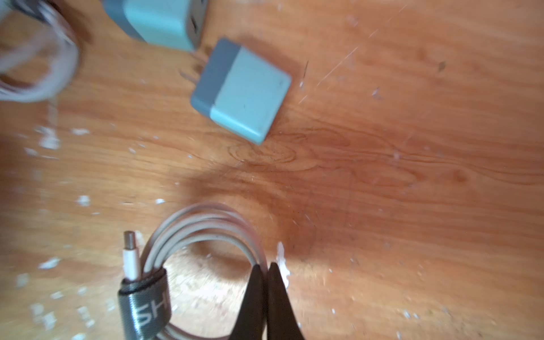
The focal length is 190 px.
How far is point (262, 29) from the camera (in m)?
0.134
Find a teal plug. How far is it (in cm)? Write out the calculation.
Pixel: (242, 86)
Opposite edges: (202, 71), (278, 110)
Size in the image = √((278 - 202)² + (110 - 71)²) = 85 px
Real size ≈ 4.6 cm
Depth = focal length · real size / size in the image = 190 · 4.6 / 85 = 10.3 cm
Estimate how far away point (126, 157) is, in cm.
13.1
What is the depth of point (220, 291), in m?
0.131
